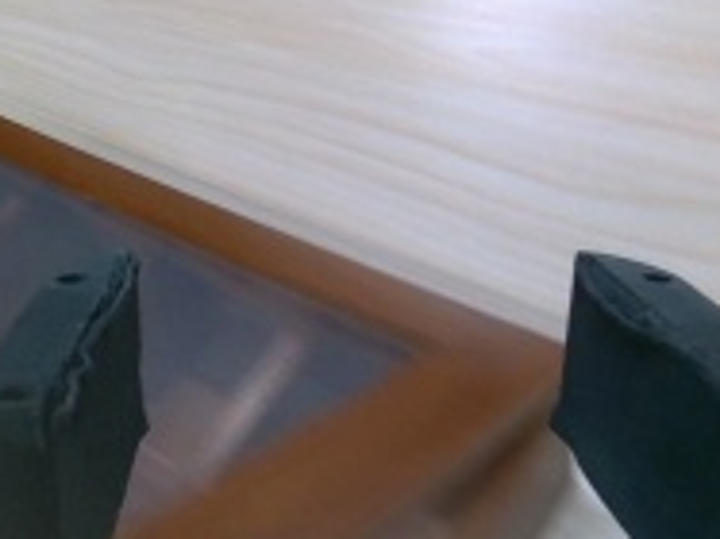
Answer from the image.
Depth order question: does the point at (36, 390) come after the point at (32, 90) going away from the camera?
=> no
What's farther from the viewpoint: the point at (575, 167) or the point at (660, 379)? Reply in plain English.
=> It's the point at (575, 167).
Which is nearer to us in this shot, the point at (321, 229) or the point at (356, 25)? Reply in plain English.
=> Pretty sure it's the point at (321, 229).
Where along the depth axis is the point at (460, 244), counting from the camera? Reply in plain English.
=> Estimated at 29.1 cm.
